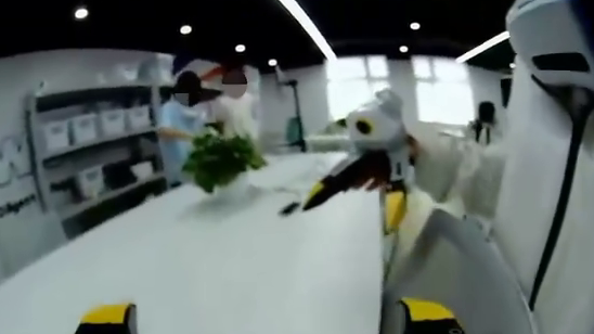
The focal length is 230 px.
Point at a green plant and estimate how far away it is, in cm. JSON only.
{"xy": [220, 159], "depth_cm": 90.2}
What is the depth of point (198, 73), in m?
3.506
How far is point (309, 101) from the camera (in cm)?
470.6
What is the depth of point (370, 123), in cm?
26.6
